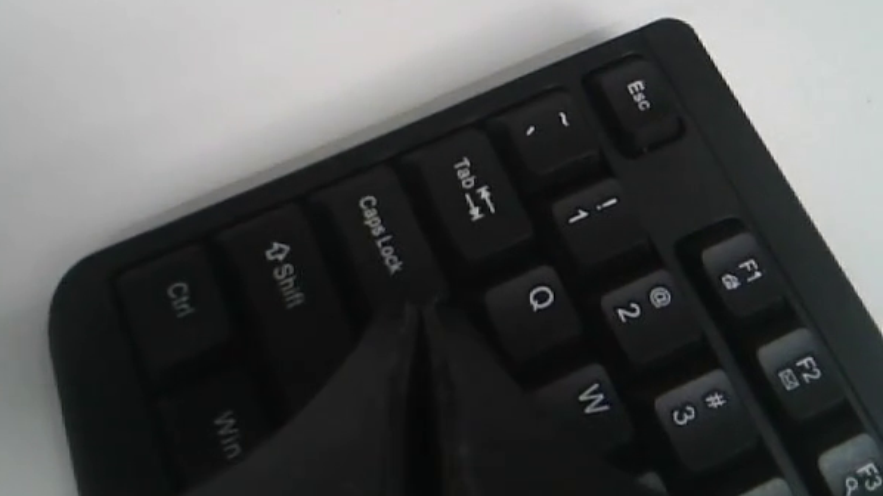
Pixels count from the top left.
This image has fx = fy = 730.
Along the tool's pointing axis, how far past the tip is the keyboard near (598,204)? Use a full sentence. Looking down the gripper's axis, the fingertips are behind the keyboard near (598,204) by 2.5 cm.
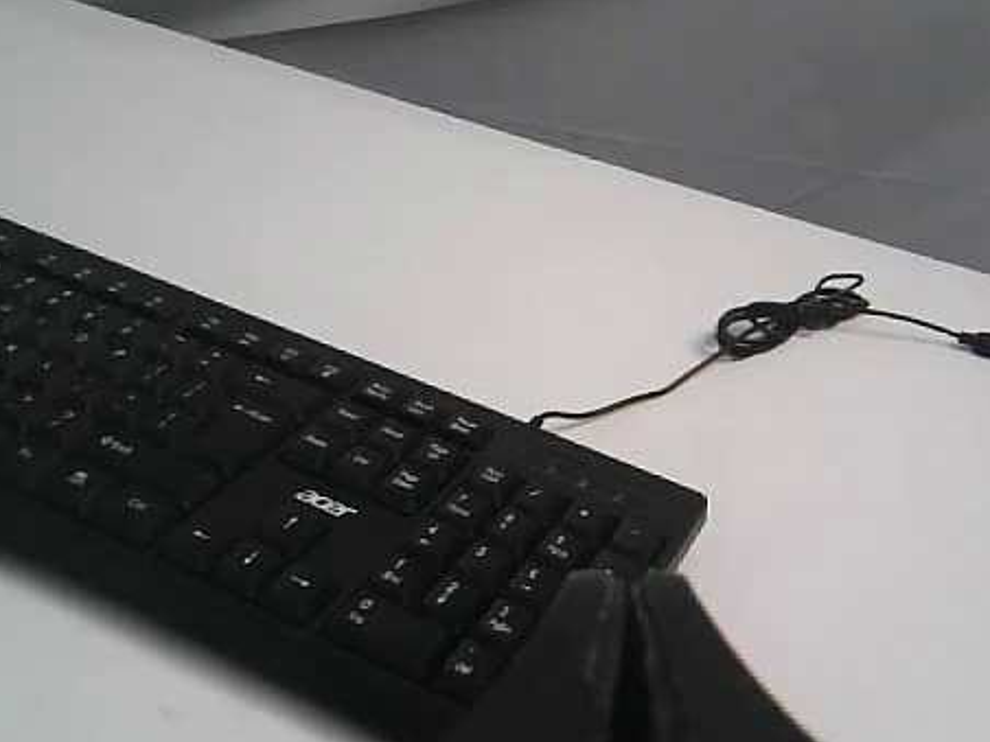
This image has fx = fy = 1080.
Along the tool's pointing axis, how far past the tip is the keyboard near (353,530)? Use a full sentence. Looking down the gripper's axis, the fingertips are behind the keyboard near (353,530) by 22.6 cm.
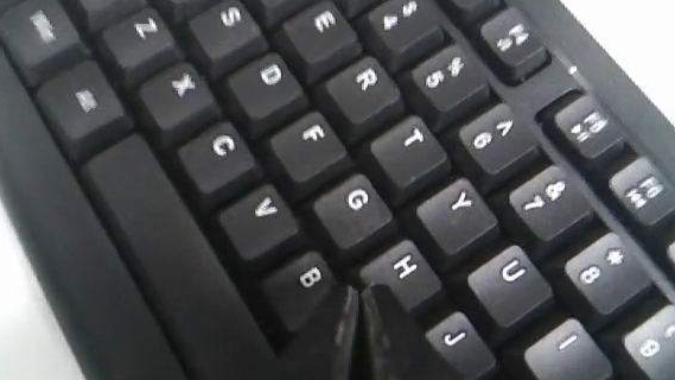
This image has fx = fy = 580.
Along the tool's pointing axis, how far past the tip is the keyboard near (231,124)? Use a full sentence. Looking down the gripper's axis, the fingertips are behind the keyboard near (231,124) by 3.5 cm.
